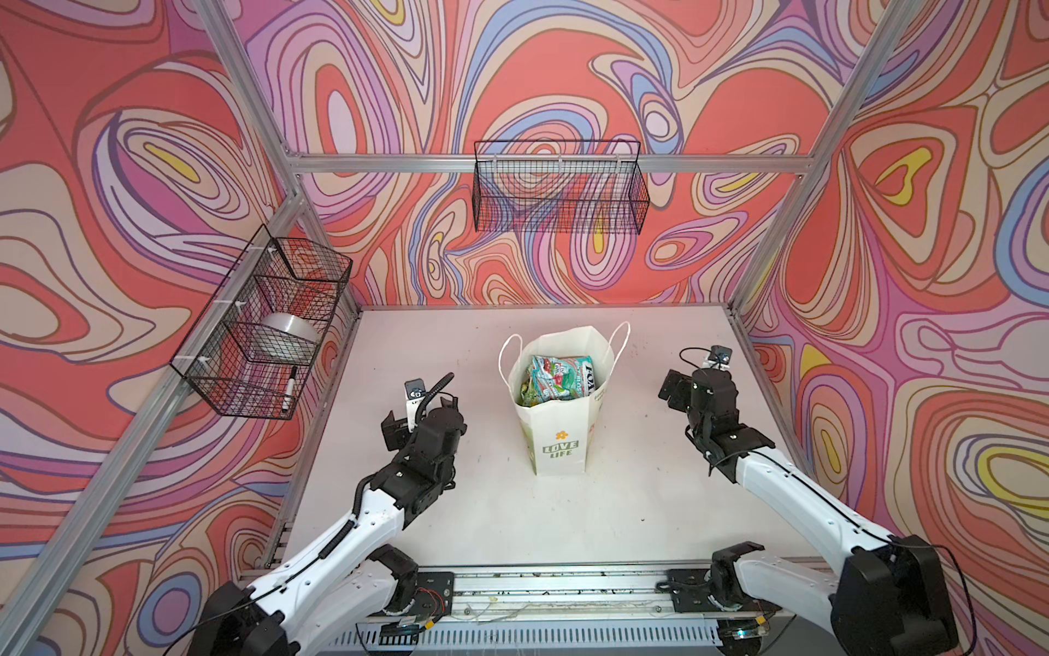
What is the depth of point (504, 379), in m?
0.709
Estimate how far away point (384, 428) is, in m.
0.711
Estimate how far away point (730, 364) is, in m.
0.732
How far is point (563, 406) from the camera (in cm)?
74.1
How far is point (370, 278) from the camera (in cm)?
119.1
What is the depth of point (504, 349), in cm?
68.4
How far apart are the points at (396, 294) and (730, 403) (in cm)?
97.6
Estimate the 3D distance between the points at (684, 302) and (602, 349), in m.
0.611
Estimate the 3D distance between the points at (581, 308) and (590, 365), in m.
0.438
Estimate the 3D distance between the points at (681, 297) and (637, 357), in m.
0.302
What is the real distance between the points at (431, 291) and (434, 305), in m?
0.046
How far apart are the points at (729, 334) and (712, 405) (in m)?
0.637
